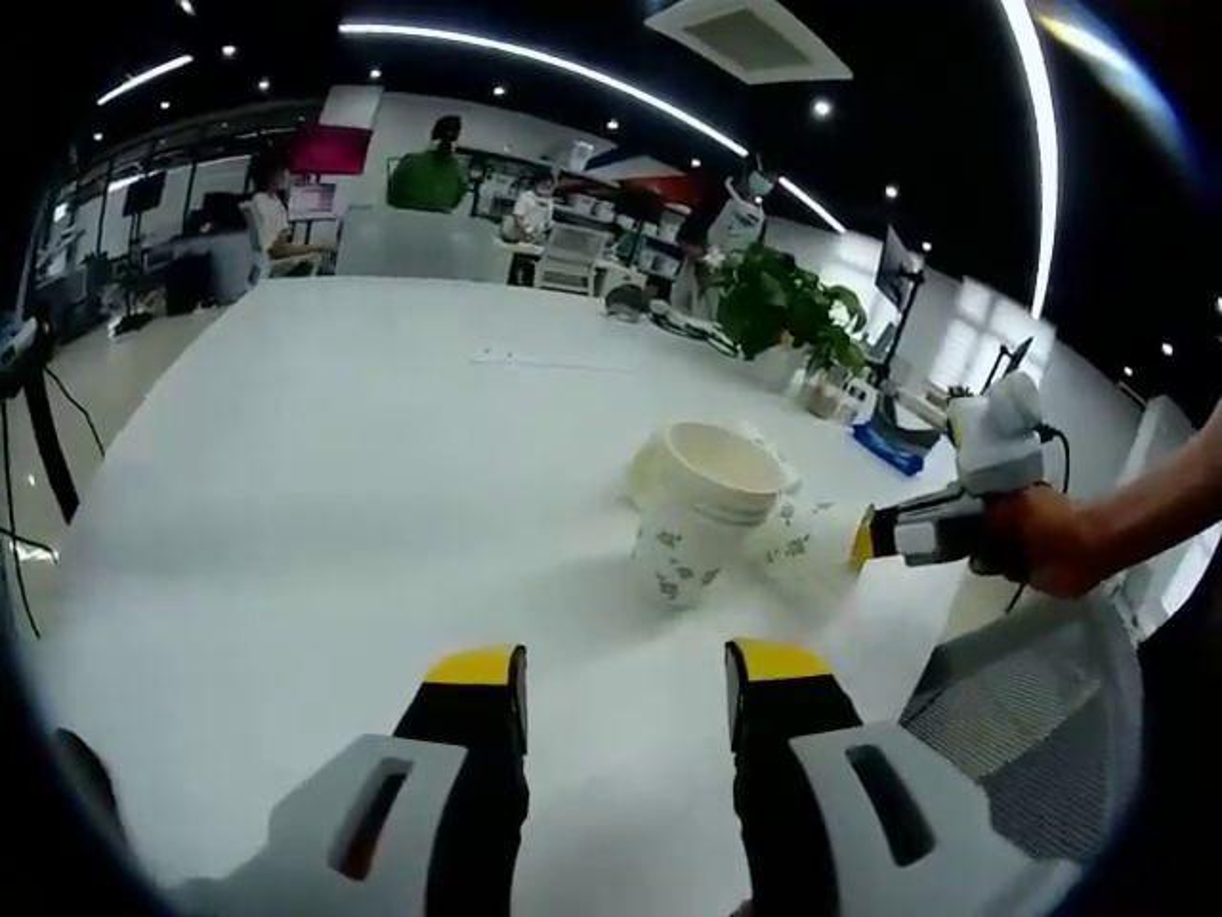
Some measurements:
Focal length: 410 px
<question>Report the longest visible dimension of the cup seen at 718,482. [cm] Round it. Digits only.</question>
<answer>11</answer>
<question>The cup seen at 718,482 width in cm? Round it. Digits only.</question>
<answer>6</answer>
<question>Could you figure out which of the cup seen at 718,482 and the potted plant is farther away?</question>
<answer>potted plant</answer>
